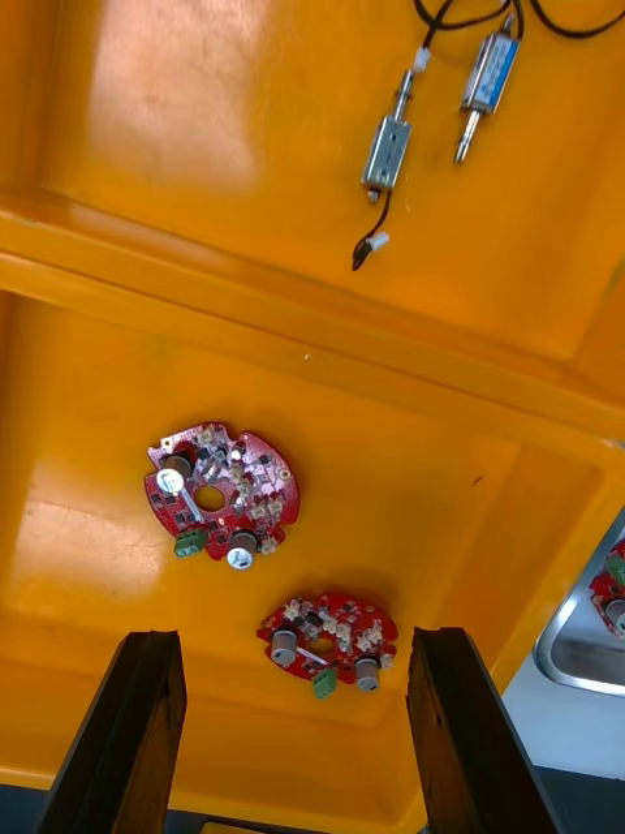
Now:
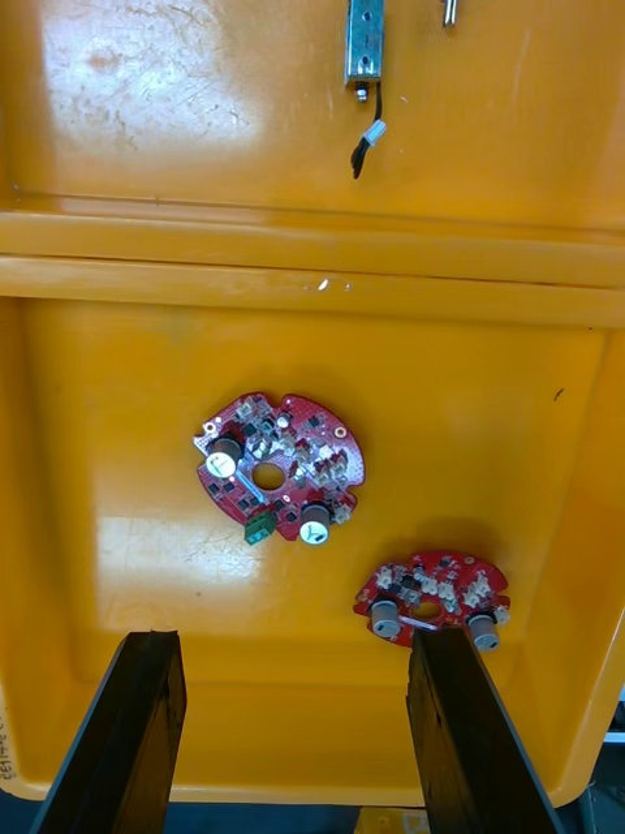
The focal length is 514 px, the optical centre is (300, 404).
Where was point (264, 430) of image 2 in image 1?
[217, 458]
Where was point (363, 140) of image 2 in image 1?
[368, 244]
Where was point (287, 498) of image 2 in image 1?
[221, 521]
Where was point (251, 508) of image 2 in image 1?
[186, 524]
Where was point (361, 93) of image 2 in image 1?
[373, 194]
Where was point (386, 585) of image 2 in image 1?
[291, 617]
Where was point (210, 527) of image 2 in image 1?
[142, 532]
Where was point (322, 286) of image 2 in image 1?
[306, 356]
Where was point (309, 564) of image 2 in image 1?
[226, 585]
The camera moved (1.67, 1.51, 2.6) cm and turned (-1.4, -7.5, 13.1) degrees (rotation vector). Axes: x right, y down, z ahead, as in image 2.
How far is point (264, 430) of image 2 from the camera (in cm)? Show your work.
In image 1: (217, 458)
Lens distortion: small
With the camera's turn undone = (217, 458) rotated by (1.4, 7.5, -13.1) degrees = (297, 454)
Shift in x = 297 − 264 = 33 px
Pixels from centre = 297 − 300 = -3 px
Depth = (focal length × move right − pixels from centre × move ahead) ÷ shift = (514 × 1.67 − (-3) × 2.6) ÷ 33 = (858.38 − (-7.8)) ÷ 33 = 866.18 ÷ 33 = 26.2 cm
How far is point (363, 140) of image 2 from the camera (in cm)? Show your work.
In image 1: (368, 244)
Lens distortion: small
With the camera's turn undone = (368, 244) rotated by (1.4, 7.5, -13.1) degrees = (397, 207)
Shift in y = 207 − 140 = 67 px
Pixels from centre = 207 − 404 = -197 px
Depth = (focal length × move down − pixels from centre × move ahead) ÷ shift = (514 × 1.51 − (-197) × 2.6) ÷ 67 = (776.14 − (-512.2)) ÷ 67 = 1288.34 ÷ 67 = 19.2 cm
